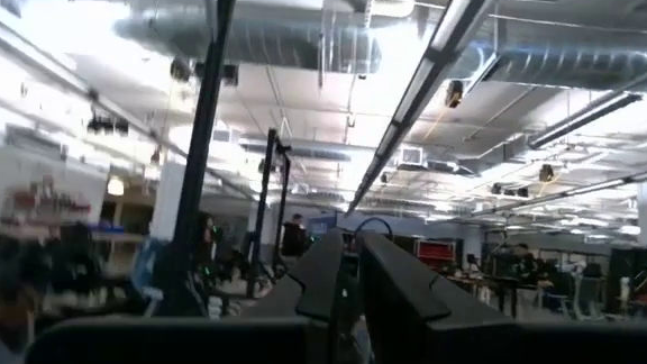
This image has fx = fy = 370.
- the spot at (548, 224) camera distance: 5243 mm
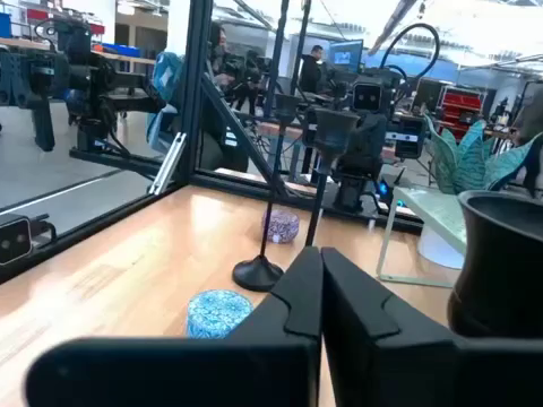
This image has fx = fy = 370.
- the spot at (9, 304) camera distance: 363 mm
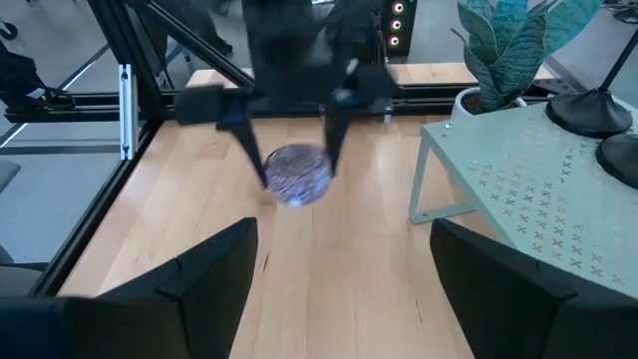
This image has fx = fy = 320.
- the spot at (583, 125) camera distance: 297 mm
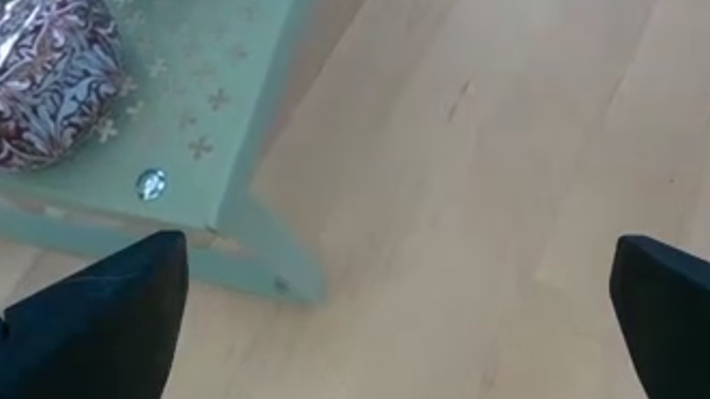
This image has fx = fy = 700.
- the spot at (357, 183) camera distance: 342 mm
